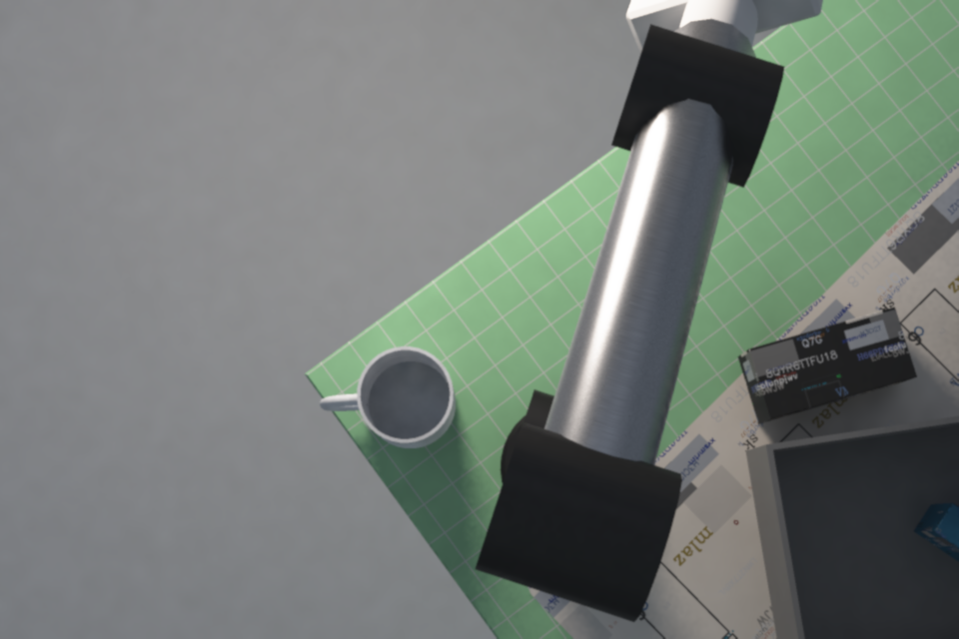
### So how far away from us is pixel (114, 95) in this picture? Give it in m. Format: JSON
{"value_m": 2.63}

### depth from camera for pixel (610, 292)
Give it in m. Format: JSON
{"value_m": 1.11}

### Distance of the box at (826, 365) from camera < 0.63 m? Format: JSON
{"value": false}

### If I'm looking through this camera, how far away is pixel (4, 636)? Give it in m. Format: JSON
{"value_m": 2.53}

